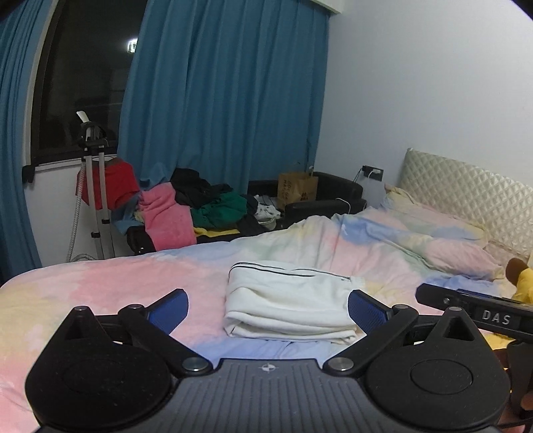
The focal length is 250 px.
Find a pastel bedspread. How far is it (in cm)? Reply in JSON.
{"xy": [100, 283], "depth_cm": 59.4}
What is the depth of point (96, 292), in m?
0.563
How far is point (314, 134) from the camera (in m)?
2.039
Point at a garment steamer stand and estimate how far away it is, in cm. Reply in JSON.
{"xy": [90, 186], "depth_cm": 102.7}
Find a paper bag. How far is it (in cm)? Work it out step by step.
Pixel: (296, 190)
Opposite edges: (277, 190), (316, 190)
Span in pixels = 316 - 277 = 39 px
Physical span ≈ 29.9 cm
Distance = focal length × physical span / span in pixels = 250 × 29.9 / 39 = 191.7 cm
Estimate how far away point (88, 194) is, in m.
1.039
